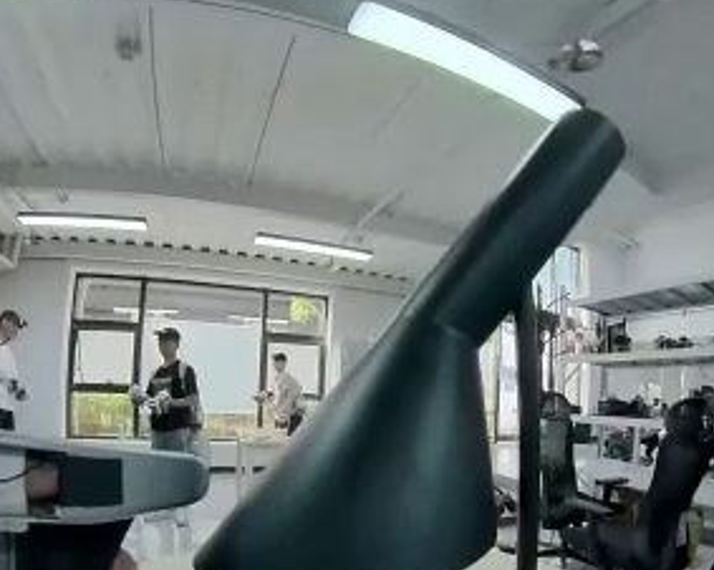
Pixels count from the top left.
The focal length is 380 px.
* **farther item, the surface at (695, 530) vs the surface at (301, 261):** The surface at (301, 261).
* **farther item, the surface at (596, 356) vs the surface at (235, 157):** The surface at (235, 157).
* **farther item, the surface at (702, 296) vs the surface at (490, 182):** The surface at (490, 182).
